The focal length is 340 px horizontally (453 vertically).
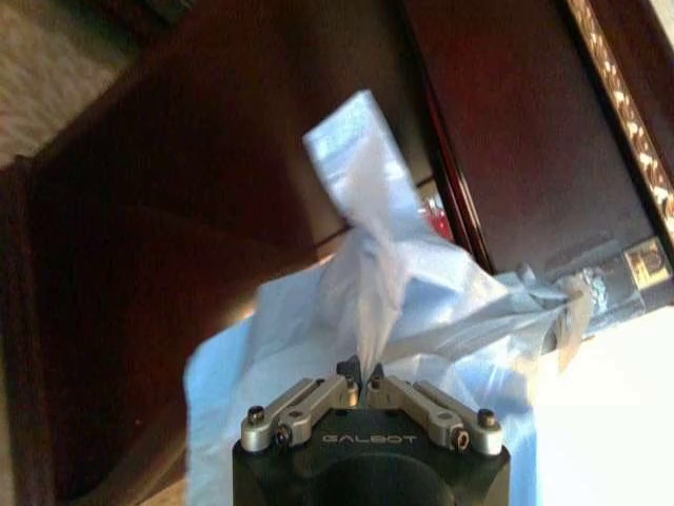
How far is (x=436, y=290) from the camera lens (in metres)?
0.246

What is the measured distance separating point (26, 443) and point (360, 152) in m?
0.548

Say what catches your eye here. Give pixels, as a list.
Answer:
- bag [405,286]

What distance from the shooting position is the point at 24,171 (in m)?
0.512

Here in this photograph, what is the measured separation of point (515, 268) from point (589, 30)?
0.163 metres

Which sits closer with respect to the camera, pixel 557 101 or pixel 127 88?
pixel 557 101

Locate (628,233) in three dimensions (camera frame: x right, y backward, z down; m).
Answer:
(0.230, -0.273, -0.014)

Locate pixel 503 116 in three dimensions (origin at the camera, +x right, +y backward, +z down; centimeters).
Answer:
(14.8, -31.1, -9.5)

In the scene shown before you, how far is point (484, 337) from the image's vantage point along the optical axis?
0.813ft

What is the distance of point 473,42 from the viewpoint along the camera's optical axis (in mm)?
325

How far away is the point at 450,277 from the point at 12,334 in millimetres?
604

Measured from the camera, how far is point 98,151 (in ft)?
1.587

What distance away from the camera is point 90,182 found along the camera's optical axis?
0.495m

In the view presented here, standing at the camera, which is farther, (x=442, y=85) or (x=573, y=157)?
(x=442, y=85)

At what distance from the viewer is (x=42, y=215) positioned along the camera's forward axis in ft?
1.653

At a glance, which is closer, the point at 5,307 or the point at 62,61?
the point at 5,307

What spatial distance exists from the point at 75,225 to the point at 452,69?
21.07 inches

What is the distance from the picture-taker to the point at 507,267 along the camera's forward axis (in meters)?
0.300
